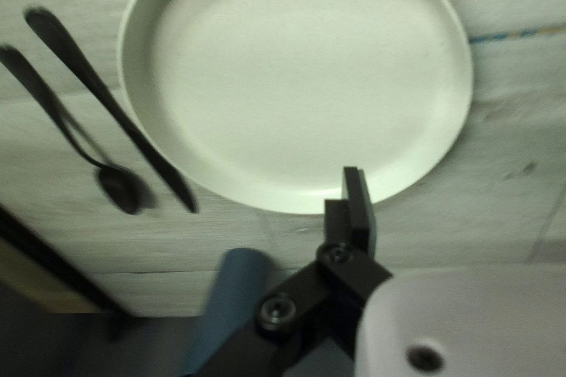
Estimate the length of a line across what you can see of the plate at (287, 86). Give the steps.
Real size ≈ 25.0 cm
Edge pixels: (128, 103), (468, 103)
Size in the image = 468 − 128 = 340 px
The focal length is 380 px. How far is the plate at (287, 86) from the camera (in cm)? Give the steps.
Depth = focal length × real size / size in the image = 380 × 25.0 / 340 = 27.9 cm
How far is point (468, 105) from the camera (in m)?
0.275
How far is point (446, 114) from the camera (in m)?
0.296
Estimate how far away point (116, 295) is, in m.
0.639
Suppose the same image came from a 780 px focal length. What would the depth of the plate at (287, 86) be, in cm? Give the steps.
Depth = focal length × real size / size in the image = 780 × 25.0 / 340 = 57.4 cm
